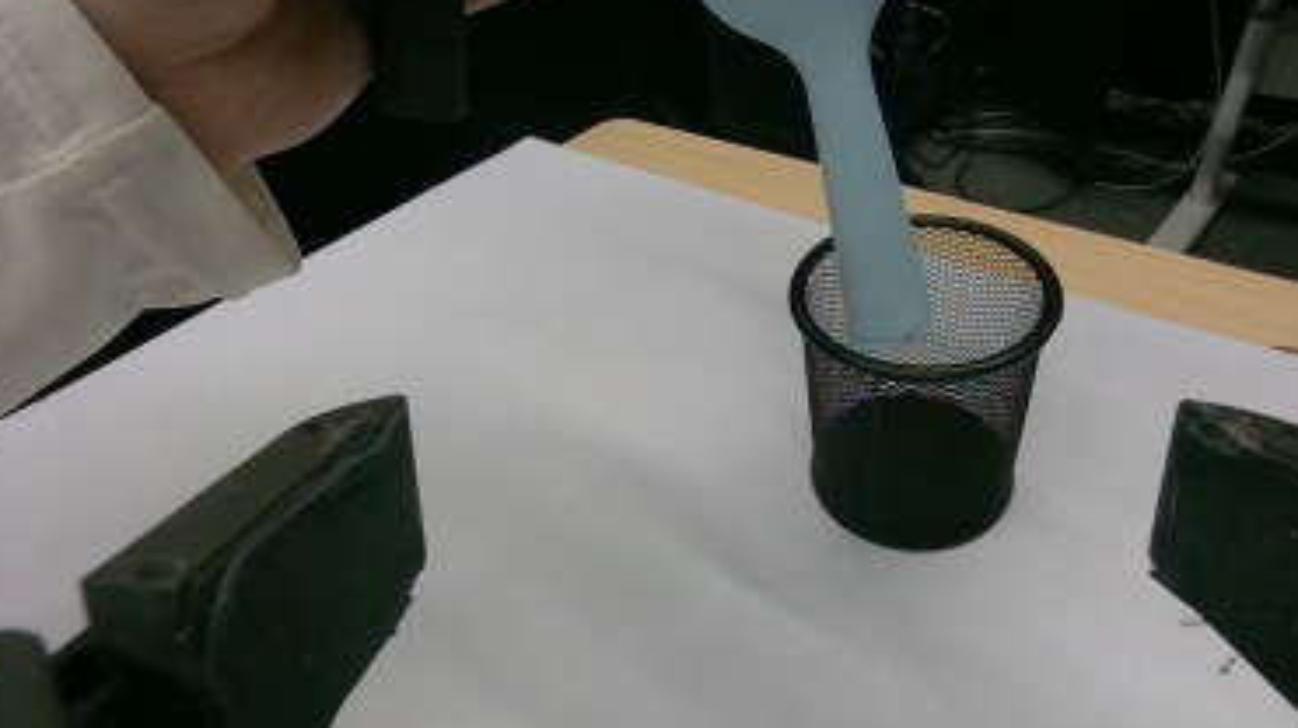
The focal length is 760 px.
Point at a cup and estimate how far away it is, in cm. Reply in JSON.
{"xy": [921, 400], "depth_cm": 23.9}
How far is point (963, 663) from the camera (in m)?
0.260
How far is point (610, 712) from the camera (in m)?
0.261
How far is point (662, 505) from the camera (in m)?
0.326
